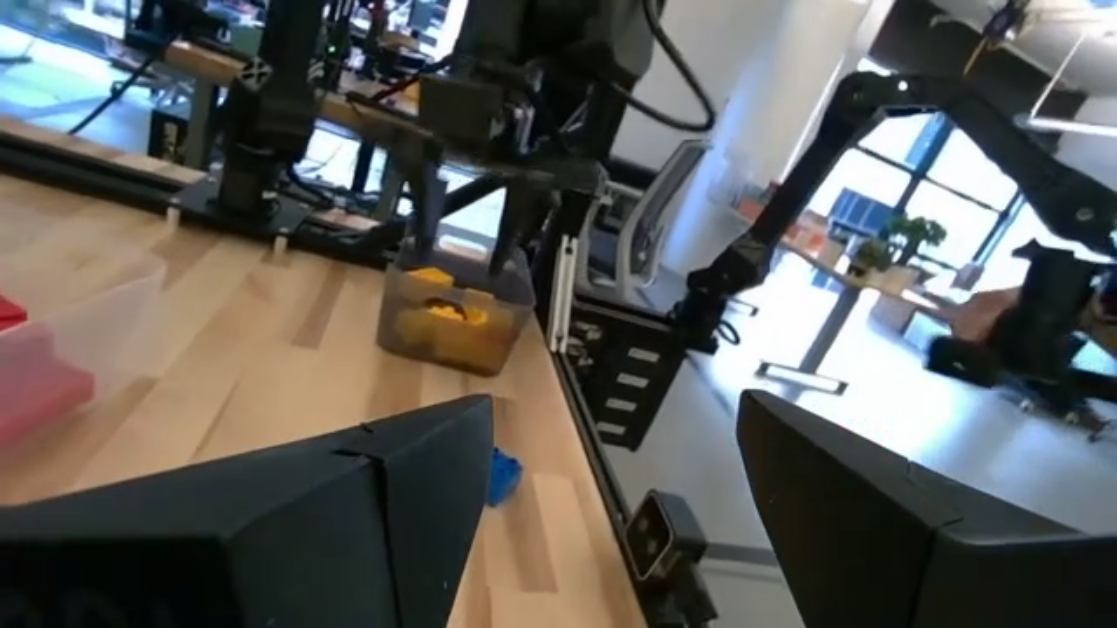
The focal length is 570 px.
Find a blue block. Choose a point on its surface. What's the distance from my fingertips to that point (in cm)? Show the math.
Where the fingertips would meet: at (617, 418), depth ≈ 11.0 cm
Blue block: at (507, 471), depth ≈ 39.8 cm
Forward = object depth − fingertip depth = 39.8 − 11.0 = 28.8 cm
Right of the fingertips ≈ -5.1 cm
Down from the fingertips ≈ 8.8 cm
Distance = √(forward² + right² + down²) = √(28.8² + (-5.1)² + 8.8²) = 30.5 cm
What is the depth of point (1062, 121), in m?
4.546
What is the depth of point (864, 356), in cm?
446.2
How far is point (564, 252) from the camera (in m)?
0.712
